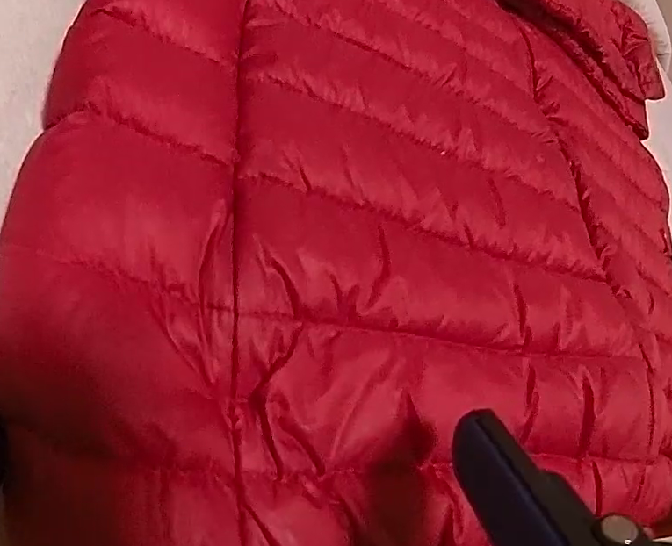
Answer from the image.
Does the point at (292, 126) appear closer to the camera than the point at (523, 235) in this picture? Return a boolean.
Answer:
True
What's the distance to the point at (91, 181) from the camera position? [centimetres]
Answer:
The z-distance from the camera to the point at (91, 181) is 11 cm.
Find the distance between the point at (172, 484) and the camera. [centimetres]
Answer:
From the viewpoint of this photo, the point at (172, 484) is 10 cm away.
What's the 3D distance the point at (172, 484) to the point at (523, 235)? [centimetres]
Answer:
As the crow flies, the point at (172, 484) to the point at (523, 235) is 15 cm.
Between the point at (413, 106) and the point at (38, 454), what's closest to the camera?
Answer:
Looking at the point at (413, 106) and the point at (38, 454), what sits nearer the lens is the point at (38, 454).
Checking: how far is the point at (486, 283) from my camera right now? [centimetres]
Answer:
Looking through the camera, the point at (486, 283) is about 16 cm away.
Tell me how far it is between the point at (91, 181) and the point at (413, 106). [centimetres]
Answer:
The point at (413, 106) lies at a distance from the point at (91, 181) of about 12 cm.
